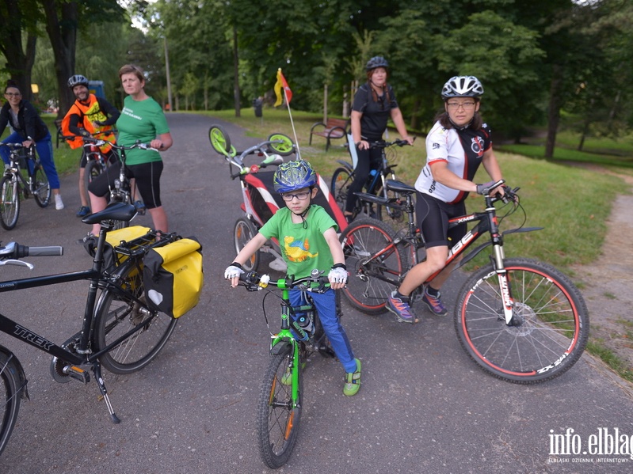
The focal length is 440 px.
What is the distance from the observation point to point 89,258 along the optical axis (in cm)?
562

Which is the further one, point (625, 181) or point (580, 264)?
point (625, 181)

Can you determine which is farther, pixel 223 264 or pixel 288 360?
pixel 223 264

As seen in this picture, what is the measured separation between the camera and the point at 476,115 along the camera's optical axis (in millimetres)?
3579

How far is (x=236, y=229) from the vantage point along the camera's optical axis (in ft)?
17.8

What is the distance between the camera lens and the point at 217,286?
16.2ft

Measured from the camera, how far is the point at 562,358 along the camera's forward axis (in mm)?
3222

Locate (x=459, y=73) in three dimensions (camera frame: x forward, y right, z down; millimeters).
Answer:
(21483, 6934, -7926)

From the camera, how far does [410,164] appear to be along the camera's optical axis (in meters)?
11.1

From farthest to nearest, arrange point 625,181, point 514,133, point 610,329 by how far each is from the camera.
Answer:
point 514,133 > point 625,181 > point 610,329

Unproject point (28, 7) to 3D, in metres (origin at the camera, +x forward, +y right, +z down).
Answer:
(18.72, -12.09, -9.65)

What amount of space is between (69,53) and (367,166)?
19251 mm

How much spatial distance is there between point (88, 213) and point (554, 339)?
13.4ft

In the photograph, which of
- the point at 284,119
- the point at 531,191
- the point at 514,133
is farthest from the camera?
the point at 514,133

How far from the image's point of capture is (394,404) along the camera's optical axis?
10.3 feet

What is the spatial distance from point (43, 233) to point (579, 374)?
22.5 ft

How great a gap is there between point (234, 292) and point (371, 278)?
4.94 ft

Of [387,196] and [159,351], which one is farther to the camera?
[387,196]

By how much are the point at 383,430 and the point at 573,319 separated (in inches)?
62.7

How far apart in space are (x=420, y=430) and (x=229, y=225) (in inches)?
185

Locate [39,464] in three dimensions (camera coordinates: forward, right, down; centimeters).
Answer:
(262, -163, 134)

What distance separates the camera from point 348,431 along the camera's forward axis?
9.45 ft

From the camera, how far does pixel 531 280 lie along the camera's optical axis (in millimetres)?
3367
